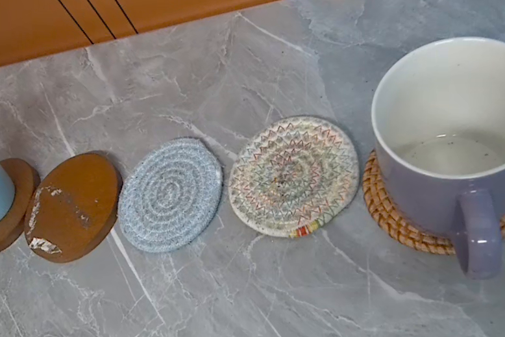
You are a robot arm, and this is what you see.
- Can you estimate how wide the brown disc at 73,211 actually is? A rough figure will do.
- Around 11 cm, I'd say.
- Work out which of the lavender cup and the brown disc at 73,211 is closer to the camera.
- It's the lavender cup.
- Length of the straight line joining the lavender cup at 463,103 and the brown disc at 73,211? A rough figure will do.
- roughly 34 cm
